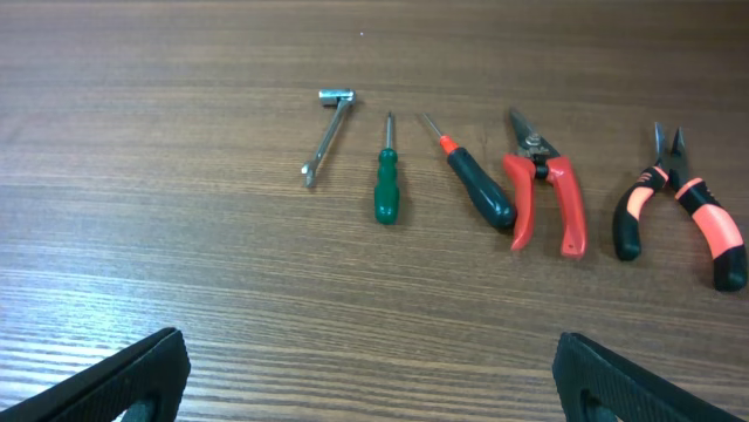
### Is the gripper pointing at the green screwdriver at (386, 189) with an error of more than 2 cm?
Yes

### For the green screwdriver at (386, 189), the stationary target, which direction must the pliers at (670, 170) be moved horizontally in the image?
Left

